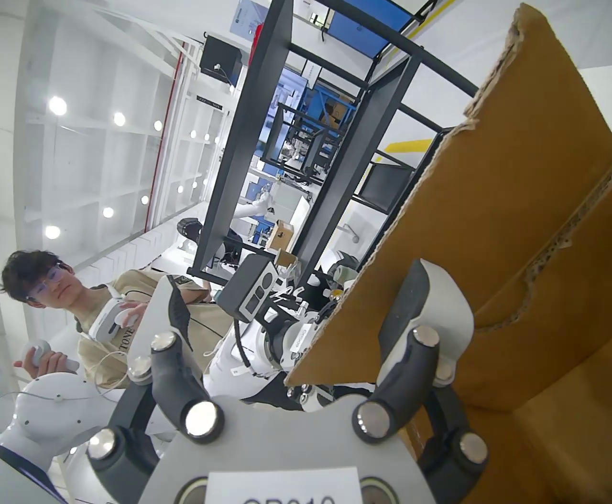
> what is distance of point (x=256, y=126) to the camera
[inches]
The camera is 27.6 inches from point (x=256, y=126).
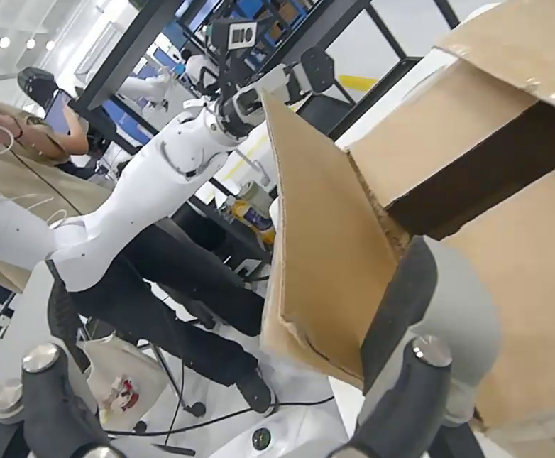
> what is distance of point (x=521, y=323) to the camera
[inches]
The camera is 6.6 inches from point (x=521, y=323).
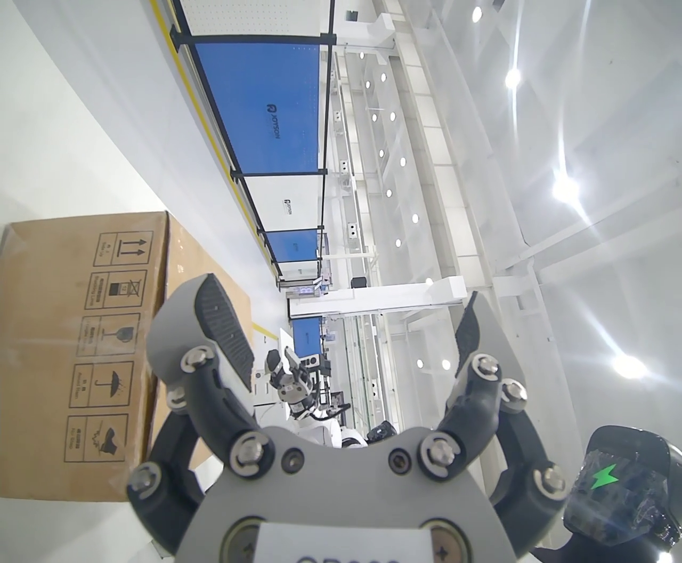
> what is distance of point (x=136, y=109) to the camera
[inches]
The camera is 52.5 inches from point (x=136, y=109).
